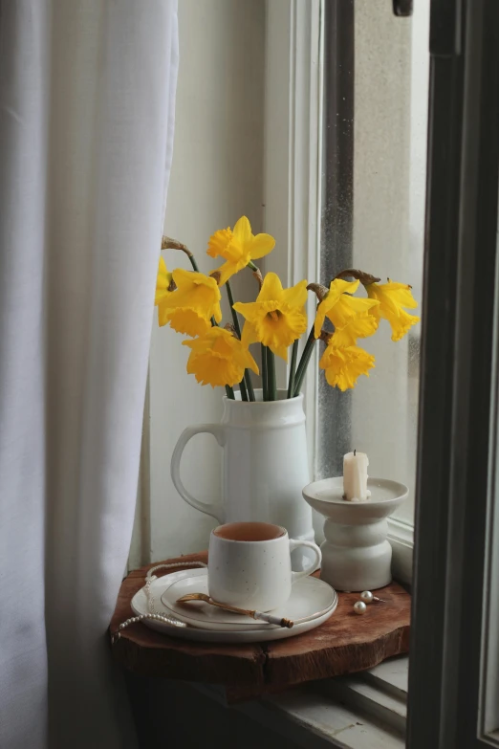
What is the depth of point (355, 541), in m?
1.72
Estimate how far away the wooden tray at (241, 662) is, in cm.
158.3
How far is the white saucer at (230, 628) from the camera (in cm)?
159.2
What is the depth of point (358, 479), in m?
1.71
